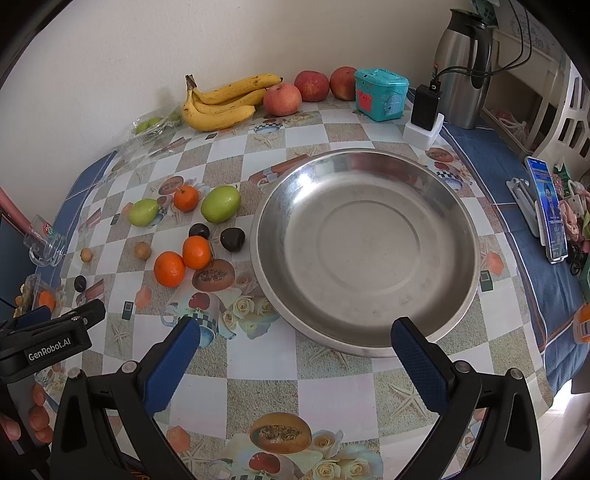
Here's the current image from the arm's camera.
1. i need the depth for the empty steel bowl at 454,207
Answer in a sentence.
It's about 20.4 cm away.
2. The surface at 286,411 or the teal tin at 382,94, farther from camera? Tell me briefly.
The teal tin at 382,94.
3. Does the surface at 212,265 appear closer to the camera than the surface at 216,173 in this picture?
Yes.
